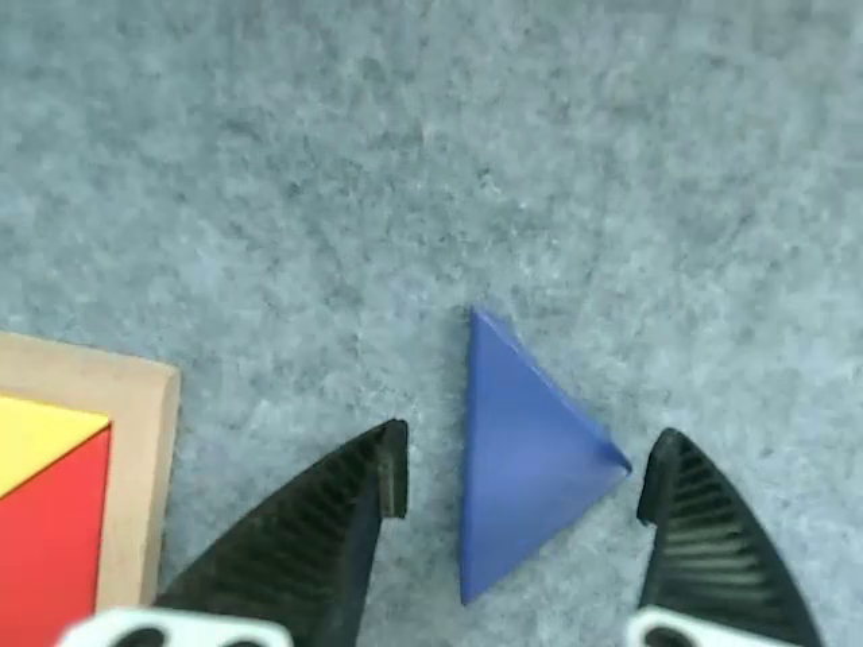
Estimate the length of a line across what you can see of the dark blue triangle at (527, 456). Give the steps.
True size ≈ 3.4 cm
Edges: (464, 455), (627, 460)
Size in pixels = √((627 - 464)² + (460 - 455)²) = 163 px
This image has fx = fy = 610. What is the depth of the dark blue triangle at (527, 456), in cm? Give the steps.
Distance = focal length × true size / size in pixels = 610 × 3.4 / 163 = 12.7 cm
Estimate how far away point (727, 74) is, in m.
0.120
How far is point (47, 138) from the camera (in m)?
0.122
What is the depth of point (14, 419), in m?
0.124
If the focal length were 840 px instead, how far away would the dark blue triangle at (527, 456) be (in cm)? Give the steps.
Distance = focal length × true size / size in pixels = 840 × 3.4 / 163 = 17.5 cm
